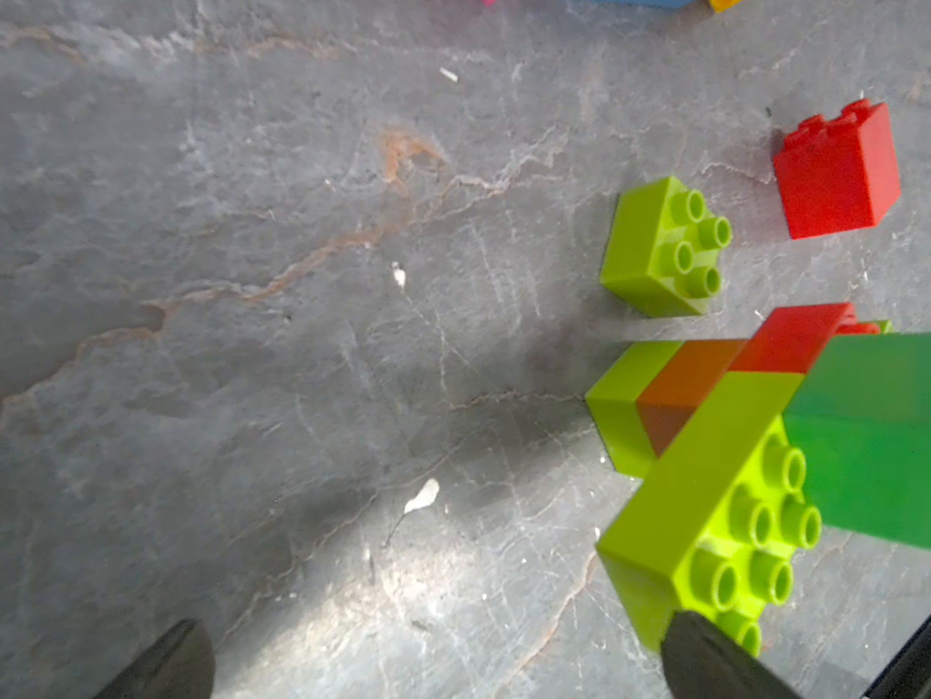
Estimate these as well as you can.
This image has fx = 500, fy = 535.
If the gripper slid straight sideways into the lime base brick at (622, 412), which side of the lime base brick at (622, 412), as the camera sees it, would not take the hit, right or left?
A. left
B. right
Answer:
B
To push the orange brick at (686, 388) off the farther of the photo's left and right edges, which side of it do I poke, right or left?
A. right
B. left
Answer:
A
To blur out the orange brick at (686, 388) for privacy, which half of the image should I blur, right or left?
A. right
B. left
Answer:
A
